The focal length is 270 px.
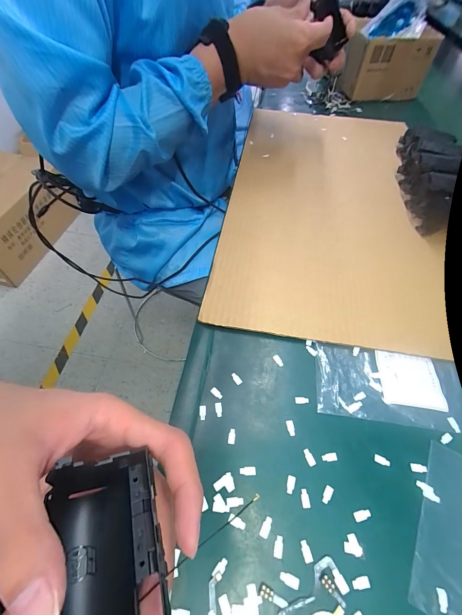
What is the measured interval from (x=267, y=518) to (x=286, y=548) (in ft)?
0.061

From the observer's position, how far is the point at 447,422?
0.216m

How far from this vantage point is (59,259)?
1149mm

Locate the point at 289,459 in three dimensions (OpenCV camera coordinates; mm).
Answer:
(43, 111, 200)

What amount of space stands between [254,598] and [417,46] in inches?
33.99

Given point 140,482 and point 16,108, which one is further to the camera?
point 16,108

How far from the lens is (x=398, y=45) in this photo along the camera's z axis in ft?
1.766

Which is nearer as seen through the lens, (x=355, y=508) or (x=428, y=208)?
(x=355, y=508)

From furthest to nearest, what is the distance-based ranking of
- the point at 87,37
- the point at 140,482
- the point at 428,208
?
1. the point at 428,208
2. the point at 87,37
3. the point at 140,482

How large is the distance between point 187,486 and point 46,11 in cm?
39.9

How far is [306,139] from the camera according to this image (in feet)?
1.580

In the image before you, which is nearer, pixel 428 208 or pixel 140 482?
pixel 140 482

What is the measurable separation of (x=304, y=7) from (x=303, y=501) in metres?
0.579

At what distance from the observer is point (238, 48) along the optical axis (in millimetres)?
364

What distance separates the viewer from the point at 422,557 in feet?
0.561

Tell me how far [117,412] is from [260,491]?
0.114 meters

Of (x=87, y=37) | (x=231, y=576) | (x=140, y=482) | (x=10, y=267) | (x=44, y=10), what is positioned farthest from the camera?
(x=10, y=267)

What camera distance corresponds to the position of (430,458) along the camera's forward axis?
0.666ft

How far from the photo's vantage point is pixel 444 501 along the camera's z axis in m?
0.188

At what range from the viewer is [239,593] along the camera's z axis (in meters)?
0.159

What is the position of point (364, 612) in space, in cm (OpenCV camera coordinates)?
(7.6, 17.4, 15.6)

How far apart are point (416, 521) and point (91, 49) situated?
0.498 meters

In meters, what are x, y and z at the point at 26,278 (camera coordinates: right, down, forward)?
(-0.828, -0.117, 1.112)
